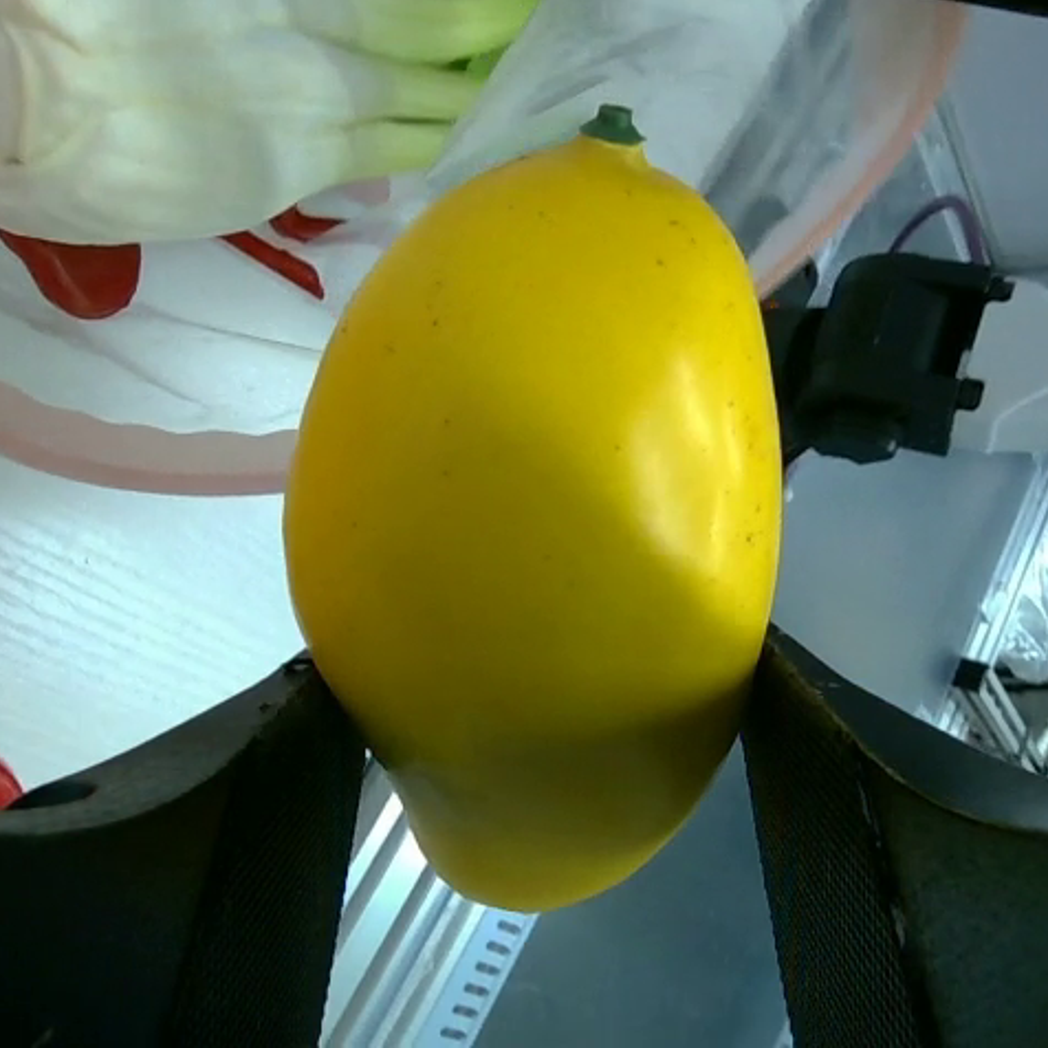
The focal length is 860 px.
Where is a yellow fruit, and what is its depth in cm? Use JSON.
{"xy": [538, 498], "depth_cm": 8.7}
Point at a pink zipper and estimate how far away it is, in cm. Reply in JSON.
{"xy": [53, 443], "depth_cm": 27.3}
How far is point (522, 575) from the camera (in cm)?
9.0
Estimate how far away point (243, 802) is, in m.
0.084
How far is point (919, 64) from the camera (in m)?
0.113
